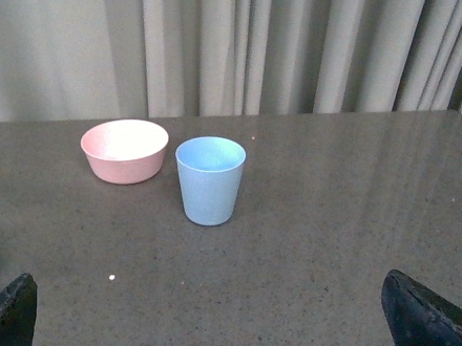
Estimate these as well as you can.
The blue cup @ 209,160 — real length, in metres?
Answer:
0.105 m
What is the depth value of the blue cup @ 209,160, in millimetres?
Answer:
507 mm
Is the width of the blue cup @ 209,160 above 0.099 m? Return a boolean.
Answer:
false
